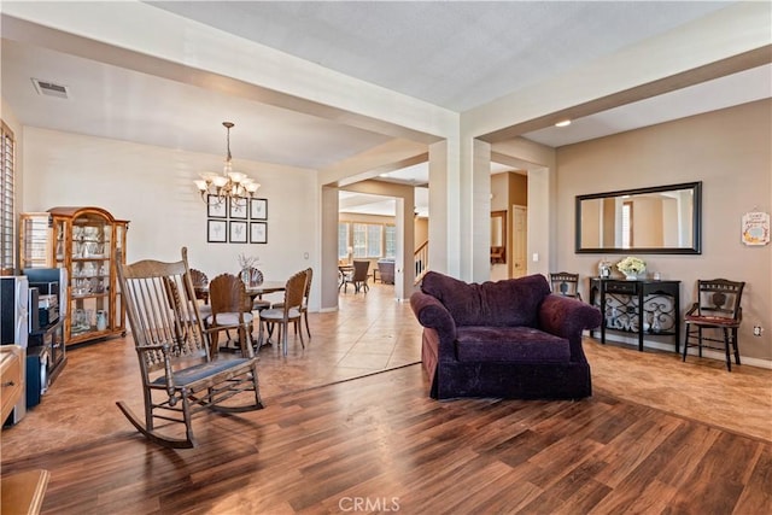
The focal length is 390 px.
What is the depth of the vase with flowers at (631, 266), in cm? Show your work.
Edge pixels: (616, 267), (646, 267)
Physical size ≈ 37.4 cm
Size in pixels = 646 - 616 = 30 px
Distance from the camera = focal length · physical size / size in pixels = 390 · 37.4 / 30 = 486.2 cm
